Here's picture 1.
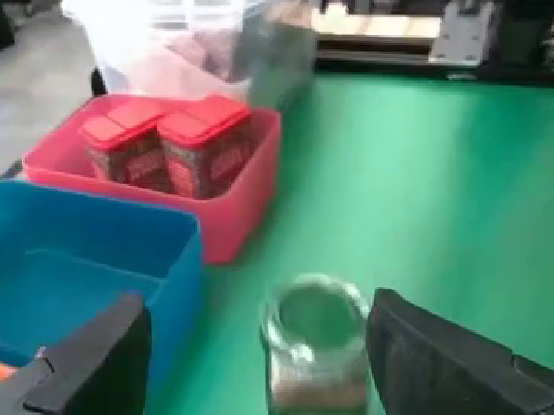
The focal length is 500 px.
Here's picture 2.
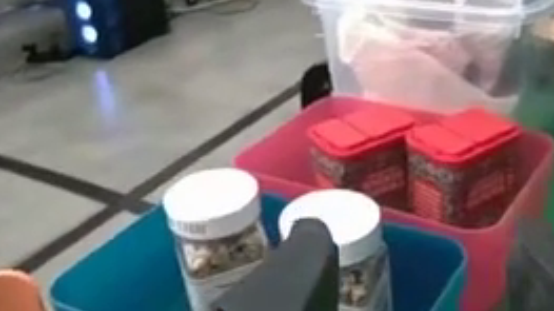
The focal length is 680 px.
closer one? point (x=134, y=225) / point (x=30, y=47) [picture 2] point (x=134, y=225)
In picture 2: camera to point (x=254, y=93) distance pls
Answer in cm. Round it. 310 centimetres
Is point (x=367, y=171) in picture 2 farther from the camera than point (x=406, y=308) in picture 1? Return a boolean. true
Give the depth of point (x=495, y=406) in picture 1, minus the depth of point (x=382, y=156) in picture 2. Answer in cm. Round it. -37 centimetres
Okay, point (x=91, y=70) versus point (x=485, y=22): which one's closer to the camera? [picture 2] point (x=485, y=22)
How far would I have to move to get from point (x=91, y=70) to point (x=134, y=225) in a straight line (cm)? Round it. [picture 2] 337 centimetres
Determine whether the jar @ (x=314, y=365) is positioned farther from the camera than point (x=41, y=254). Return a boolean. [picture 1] false
